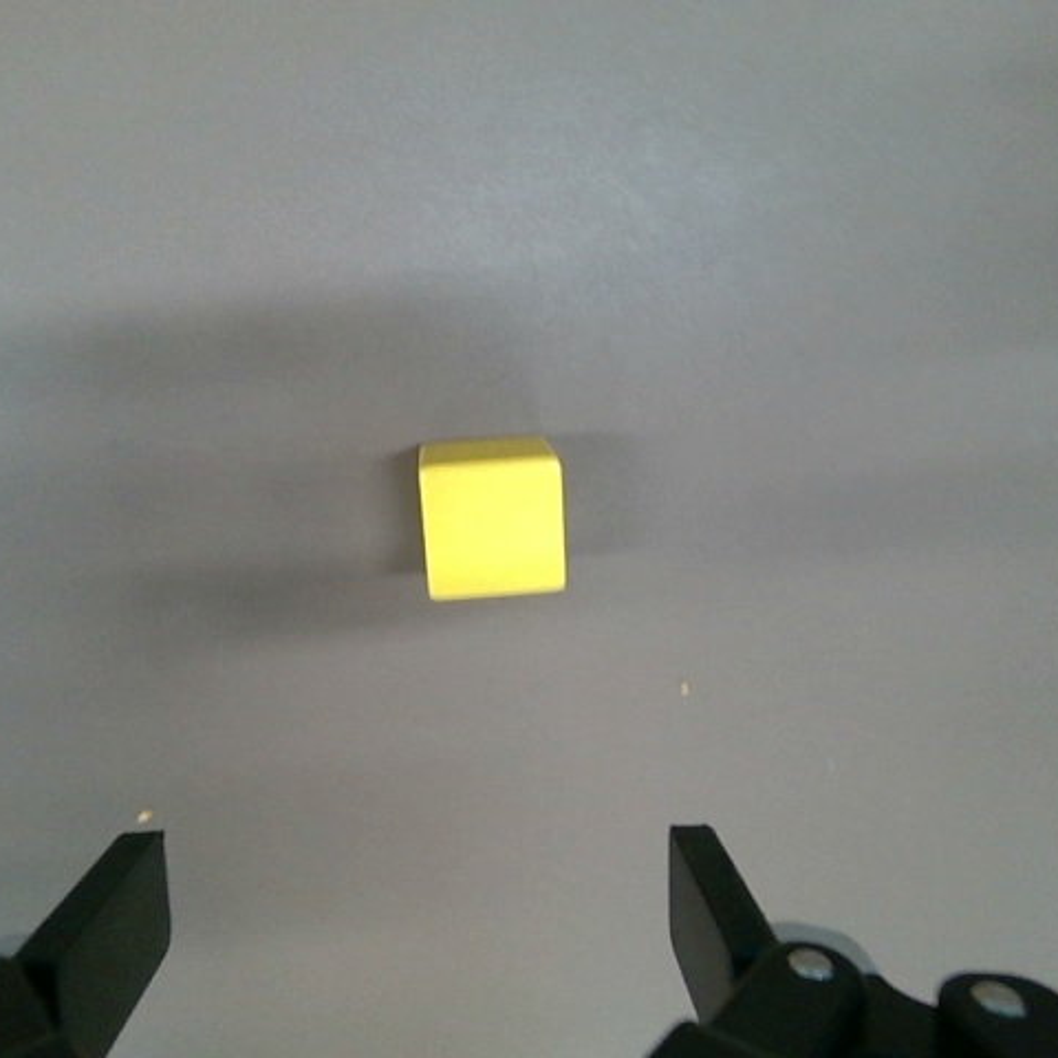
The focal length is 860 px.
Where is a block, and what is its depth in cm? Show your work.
Location: (492, 519)
Edges: (487, 439), (498, 596)
Span in the image = √((498 − 487)² + (596 − 439)²) = 157 px
True span ≈ 5.9 cm
Distance from the camera = focal length × true span ÷ span in the image = 860 × 5.9 ÷ 157 = 32.3 cm
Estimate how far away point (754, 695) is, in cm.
37.6
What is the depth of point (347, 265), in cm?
31.8
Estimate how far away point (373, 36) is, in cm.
29.6
